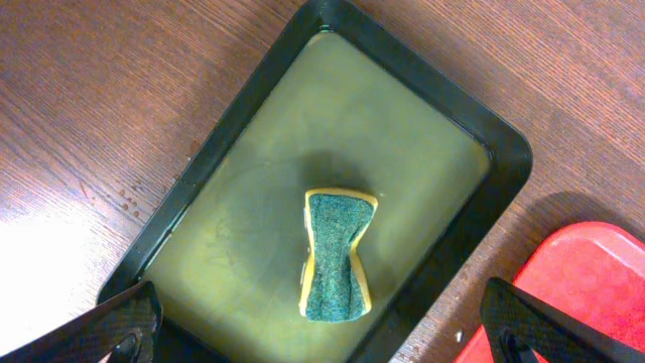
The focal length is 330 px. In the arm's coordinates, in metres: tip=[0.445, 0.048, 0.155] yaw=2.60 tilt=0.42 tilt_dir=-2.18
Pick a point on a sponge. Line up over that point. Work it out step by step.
Sponge: at (339, 251)
Where the gripper would land: (316, 224)
Error right in the picture ≈ 0.016 m
Error up in the picture ≈ -0.019 m
Picture right, in the arm's axes = (cos(yaw), sin(yaw)) = (cos(2.60), sin(2.60)) = (-0.857, 0.516)
Picture up, in the arm's axes = (-sin(yaw), cos(yaw)) = (-0.516, -0.857)
Move = error right · picture right + error up · picture up = 0.016 · (-0.857, 0.516) + (-0.019) · (-0.516, -0.857) = (-0.004, 0.025) m
Goal = tip + move = (0.445, 0.048) + (-0.004, 0.025) = (0.441, 0.073) m
Length of the move = √((-0.004)² + 0.025²) = 0.025 m
Lined up before moving (within 0.02 m)? 0.025 ≥ 0.02, so no
